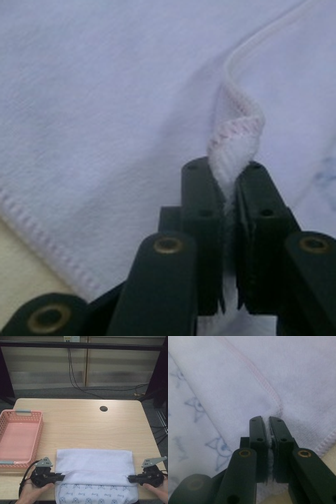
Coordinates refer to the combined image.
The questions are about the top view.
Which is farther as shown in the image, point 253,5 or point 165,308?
point 253,5

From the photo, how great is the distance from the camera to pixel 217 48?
158 mm

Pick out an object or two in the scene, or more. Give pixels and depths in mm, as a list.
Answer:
- towel (233, 132): 101 mm

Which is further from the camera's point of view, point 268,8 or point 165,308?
point 268,8

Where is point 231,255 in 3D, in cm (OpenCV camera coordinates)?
(1.6, 2.2, 9.0)

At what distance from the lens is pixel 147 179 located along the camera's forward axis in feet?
0.412

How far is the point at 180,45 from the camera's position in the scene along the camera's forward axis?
0.506 feet

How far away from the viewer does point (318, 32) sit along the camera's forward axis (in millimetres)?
181

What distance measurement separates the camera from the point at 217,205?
8.1 centimetres

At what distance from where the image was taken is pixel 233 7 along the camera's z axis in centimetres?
16.9

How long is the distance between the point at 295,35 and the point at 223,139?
0.349 feet

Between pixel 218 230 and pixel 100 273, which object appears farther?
pixel 100 273

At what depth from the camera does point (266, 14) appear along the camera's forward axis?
6.80 inches

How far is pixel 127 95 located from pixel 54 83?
0.026 meters

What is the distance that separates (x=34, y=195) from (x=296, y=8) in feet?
0.503

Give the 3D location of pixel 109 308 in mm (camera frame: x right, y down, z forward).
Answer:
(-11, 25, 66)

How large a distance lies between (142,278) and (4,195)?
63 millimetres

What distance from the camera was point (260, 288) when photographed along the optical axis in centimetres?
7.7
